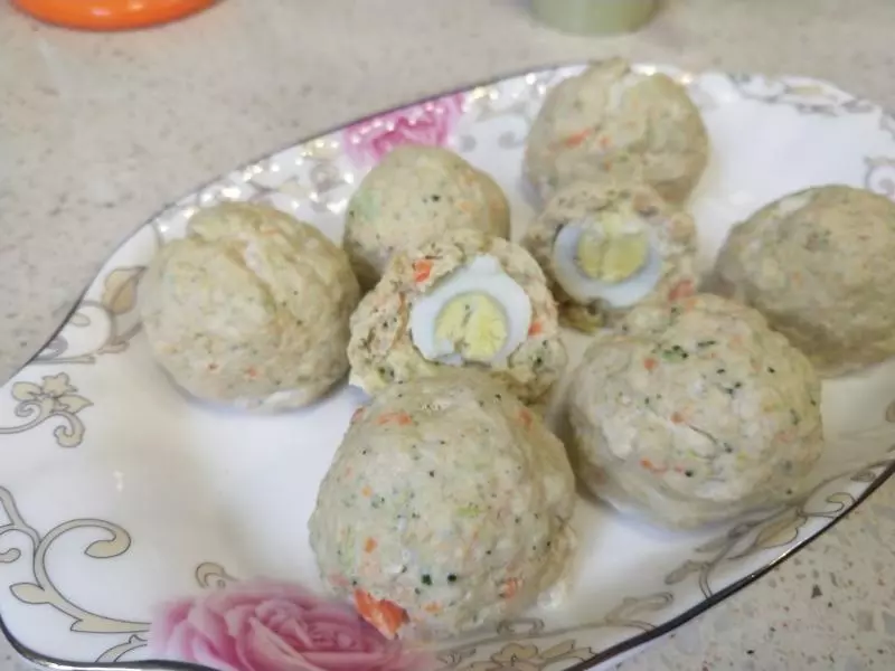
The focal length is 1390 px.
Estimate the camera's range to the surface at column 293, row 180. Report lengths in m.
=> 0.337 m
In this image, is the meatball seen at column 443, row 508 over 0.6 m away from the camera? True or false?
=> False
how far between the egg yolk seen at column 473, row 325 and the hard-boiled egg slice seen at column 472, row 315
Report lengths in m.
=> 0.002 m
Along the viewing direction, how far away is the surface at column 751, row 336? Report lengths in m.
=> 0.265 m
